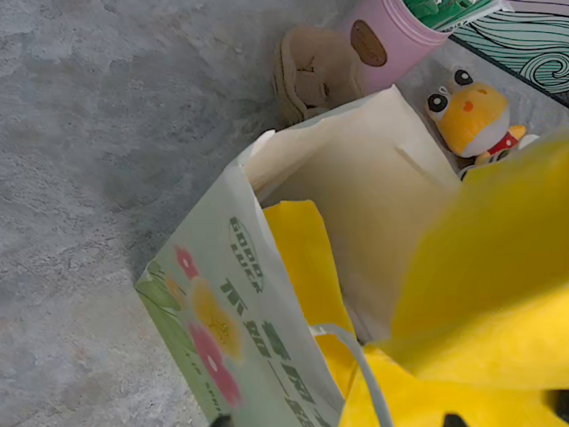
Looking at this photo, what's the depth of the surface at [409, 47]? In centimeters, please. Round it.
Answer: 50cm
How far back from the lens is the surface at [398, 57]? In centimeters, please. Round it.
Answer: 52cm
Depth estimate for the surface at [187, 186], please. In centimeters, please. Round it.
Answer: 47cm
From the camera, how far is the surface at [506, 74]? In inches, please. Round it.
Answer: 32in
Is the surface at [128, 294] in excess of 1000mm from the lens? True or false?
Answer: false
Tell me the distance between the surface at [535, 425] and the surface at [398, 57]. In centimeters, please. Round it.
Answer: 43cm
